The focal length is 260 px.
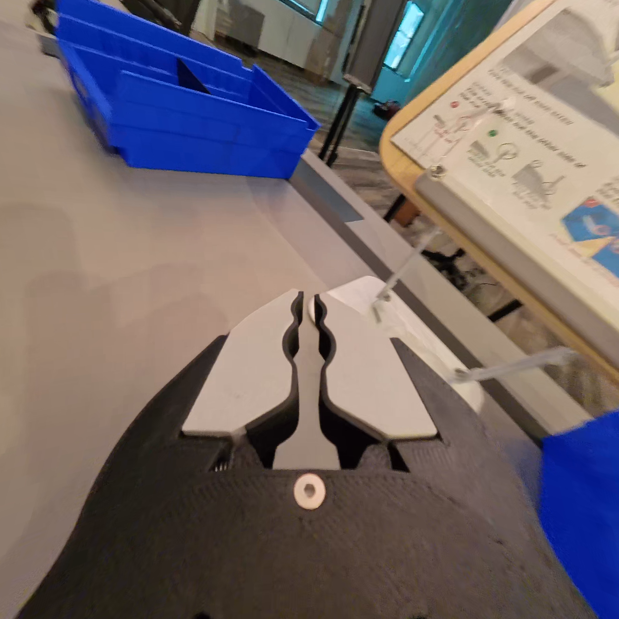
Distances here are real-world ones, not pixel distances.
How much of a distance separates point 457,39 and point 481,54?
22.064ft

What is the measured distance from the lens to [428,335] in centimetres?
37.3

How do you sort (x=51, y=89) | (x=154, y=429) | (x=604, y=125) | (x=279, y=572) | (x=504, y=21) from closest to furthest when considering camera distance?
(x=279, y=572) < (x=154, y=429) < (x=604, y=125) < (x=51, y=89) < (x=504, y=21)

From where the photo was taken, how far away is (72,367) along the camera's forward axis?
0.177 m

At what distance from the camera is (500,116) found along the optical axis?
214 mm

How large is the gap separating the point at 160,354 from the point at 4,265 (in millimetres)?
133

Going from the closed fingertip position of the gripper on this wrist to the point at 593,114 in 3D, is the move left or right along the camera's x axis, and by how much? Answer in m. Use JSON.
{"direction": "right", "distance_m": 0.217}

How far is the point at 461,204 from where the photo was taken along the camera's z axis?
0.621 feet

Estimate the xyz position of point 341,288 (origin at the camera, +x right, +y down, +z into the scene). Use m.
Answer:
(0.044, -0.029, 0.353)

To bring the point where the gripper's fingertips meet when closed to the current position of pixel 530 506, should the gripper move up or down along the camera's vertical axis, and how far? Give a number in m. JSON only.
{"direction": "down", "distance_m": 0.047}

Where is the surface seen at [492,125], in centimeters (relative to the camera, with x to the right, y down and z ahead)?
(15.1, -15.2, 21.4)

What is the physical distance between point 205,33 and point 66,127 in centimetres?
542.5

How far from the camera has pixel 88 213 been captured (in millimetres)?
258

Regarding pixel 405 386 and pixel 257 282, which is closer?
pixel 405 386

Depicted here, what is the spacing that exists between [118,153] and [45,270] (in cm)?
21.0

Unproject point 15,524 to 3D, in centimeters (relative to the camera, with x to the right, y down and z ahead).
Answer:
(-14.6, 10.7, 12.9)

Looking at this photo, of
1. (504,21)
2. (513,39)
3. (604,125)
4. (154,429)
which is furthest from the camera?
(504,21)

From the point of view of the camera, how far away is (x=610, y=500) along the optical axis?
0.736 ft

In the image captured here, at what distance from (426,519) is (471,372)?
0.304 m

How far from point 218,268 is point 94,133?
0.849 ft

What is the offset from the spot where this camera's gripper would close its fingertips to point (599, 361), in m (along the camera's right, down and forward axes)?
(0.192, 0.043, 0.028)

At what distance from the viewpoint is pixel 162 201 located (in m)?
0.312

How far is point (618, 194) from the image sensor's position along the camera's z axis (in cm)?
18.5

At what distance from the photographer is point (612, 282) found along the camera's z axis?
0.176 meters

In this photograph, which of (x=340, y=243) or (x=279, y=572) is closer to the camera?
(x=279, y=572)

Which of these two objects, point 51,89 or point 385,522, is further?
point 51,89

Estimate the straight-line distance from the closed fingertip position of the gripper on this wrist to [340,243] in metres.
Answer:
0.309
